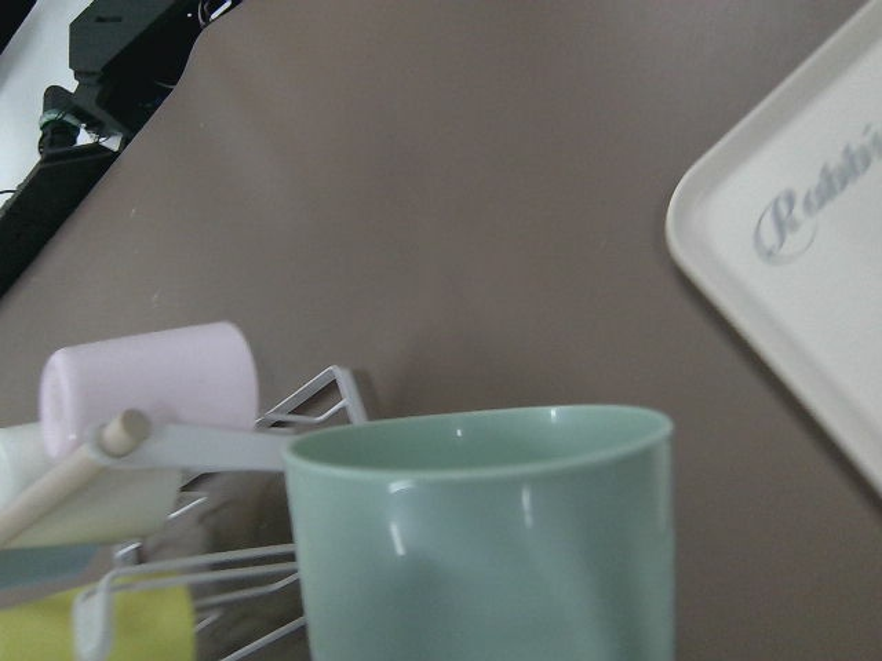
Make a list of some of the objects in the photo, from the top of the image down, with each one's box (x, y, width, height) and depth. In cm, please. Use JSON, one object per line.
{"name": "white tray", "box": [667, 1, 215, 492], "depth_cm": 28.9}
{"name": "white wire rack", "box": [0, 365, 367, 296], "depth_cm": 24.7}

